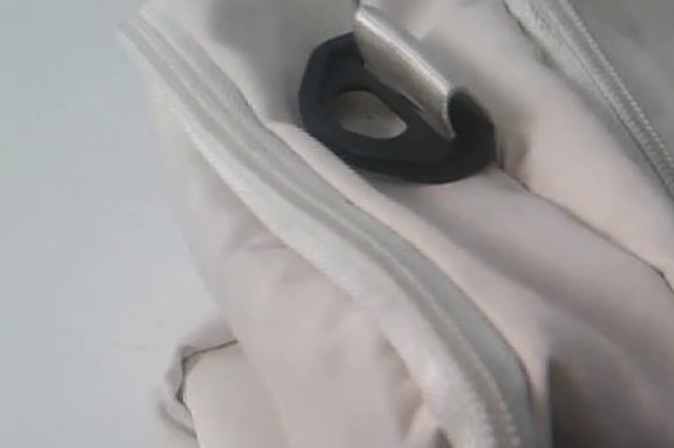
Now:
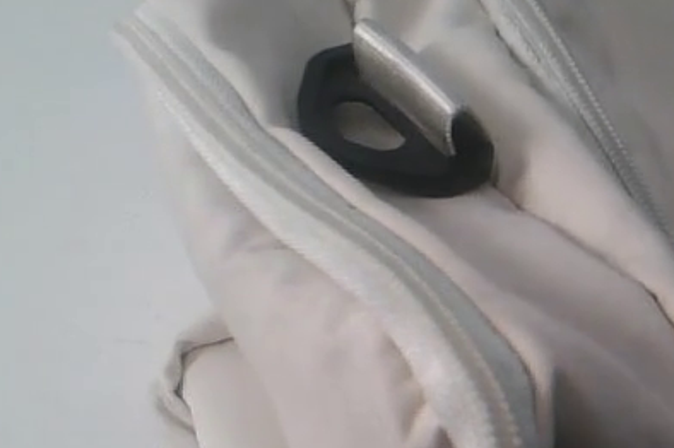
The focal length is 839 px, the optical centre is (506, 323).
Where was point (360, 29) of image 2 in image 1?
[361, 17]
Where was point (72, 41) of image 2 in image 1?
[70, 42]
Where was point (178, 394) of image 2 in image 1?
[179, 398]
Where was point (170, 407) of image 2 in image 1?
[171, 412]
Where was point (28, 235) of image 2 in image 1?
[26, 237]
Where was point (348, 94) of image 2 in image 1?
[350, 84]
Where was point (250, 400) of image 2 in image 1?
[252, 402]
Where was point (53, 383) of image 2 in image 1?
[53, 387]
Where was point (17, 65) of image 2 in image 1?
[15, 67]
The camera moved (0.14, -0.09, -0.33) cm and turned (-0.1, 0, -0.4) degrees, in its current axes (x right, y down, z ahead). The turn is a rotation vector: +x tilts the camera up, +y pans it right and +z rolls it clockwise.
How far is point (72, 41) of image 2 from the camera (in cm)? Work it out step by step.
Match in image 1: (70, 42)
Lens distortion: small
Without the rotation = (70, 42) rotated by (0.1, 0, 0.4) degrees = (72, 37)
Shift in y = 37 - 41 = -4 px, too small to triangulate
Estimated depth ≈ 38.7 cm
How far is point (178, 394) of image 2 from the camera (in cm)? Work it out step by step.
Match in image 1: (179, 398)
Lens distortion: small
Without the rotation = (179, 398) rotated by (0.1, 0, 0.4) degrees = (179, 394)
Shift in x = 179 - 178 = 1 px, too small to triangulate
Estimated depth ≈ 25.5 cm
